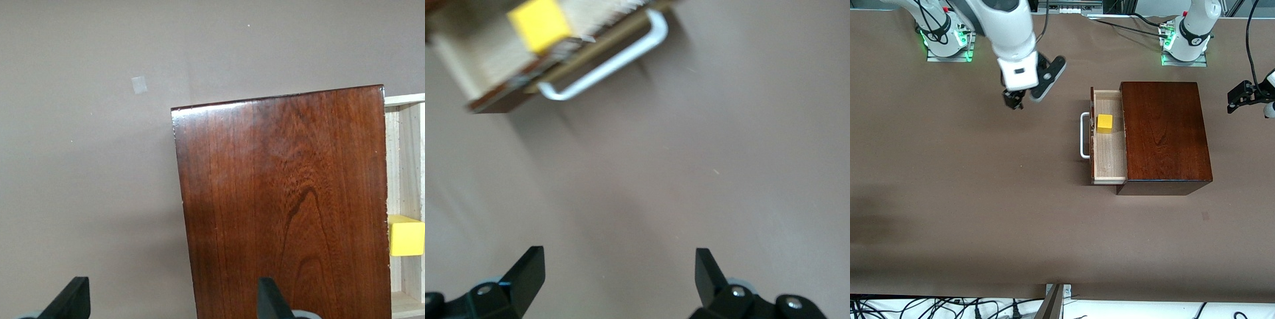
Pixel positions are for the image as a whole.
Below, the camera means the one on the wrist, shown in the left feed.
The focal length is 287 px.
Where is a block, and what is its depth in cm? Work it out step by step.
Position in the image: (405, 236)
Opposite edges: (406, 216), (406, 255)
Size in pixels = 255 − 216 = 39 px
Actual size ≈ 5.8 cm
Depth = focal length × actual size / size in pixels = 287 × 5.8 / 39 = 42.7 cm
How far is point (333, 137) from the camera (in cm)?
34.1
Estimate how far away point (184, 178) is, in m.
0.34
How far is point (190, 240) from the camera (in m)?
0.35
